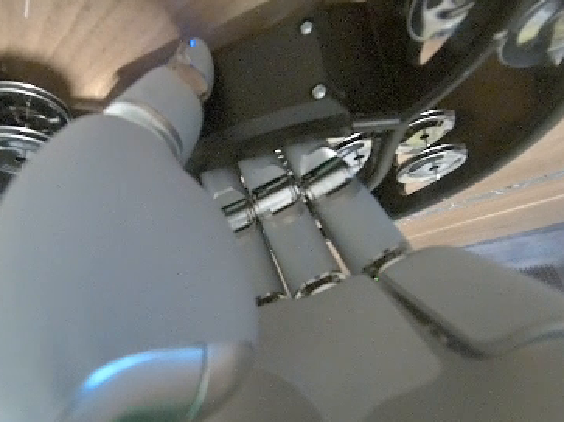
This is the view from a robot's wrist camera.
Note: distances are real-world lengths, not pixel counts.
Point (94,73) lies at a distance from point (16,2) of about 3.6 cm.
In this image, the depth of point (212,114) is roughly 12.0 cm.
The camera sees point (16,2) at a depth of 10.4 cm.
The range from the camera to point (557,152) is 33.5 cm.
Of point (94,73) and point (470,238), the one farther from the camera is point (470,238).
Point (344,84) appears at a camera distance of 11.8 cm.
